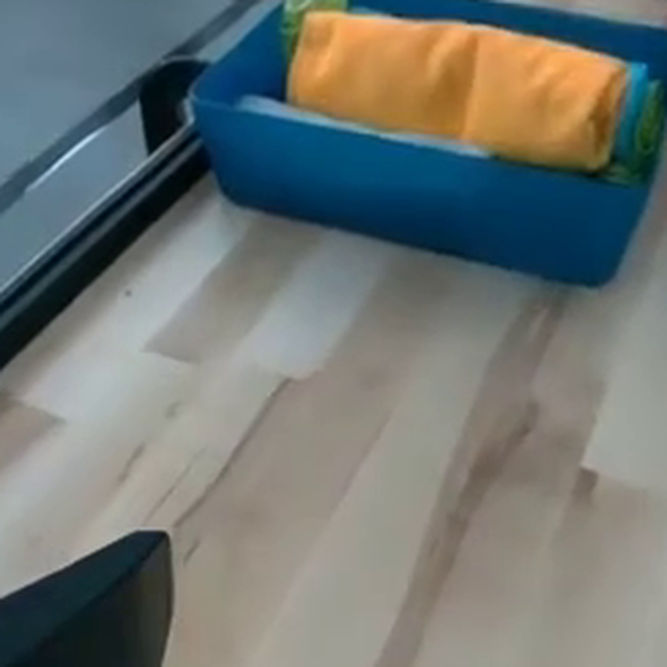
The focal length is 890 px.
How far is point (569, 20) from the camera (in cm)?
56.6
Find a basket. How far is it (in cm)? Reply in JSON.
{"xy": [422, 189], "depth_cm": 45.9}
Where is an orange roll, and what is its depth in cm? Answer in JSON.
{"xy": [460, 80], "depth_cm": 49.2}
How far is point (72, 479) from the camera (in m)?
0.385
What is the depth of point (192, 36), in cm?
248.5
